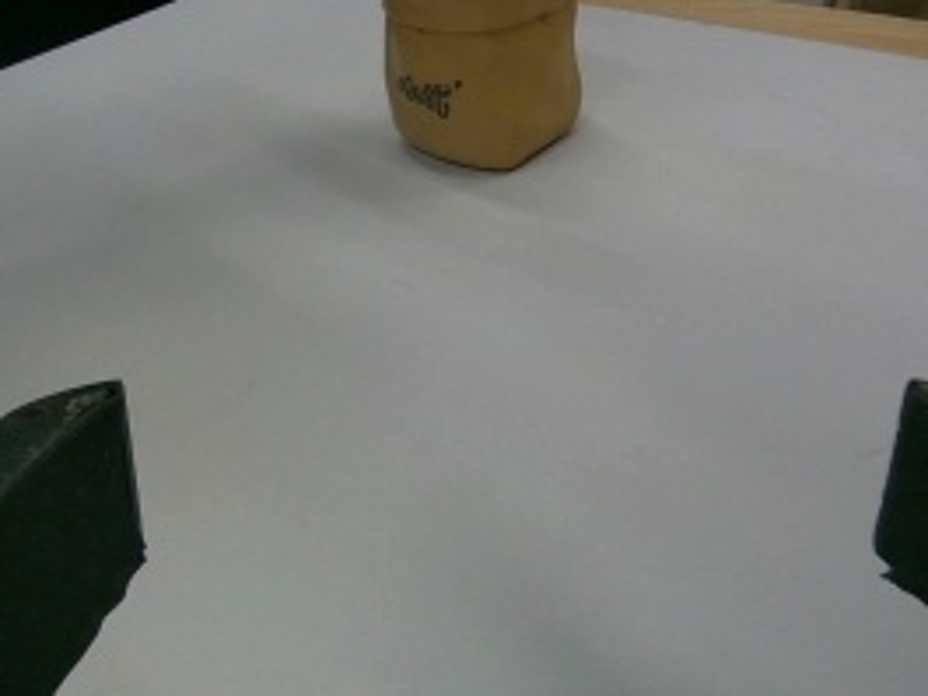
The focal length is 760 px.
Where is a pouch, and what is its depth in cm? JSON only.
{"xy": [485, 57], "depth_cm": 28.5}
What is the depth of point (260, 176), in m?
0.35
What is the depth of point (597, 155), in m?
0.32
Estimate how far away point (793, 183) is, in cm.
27.7
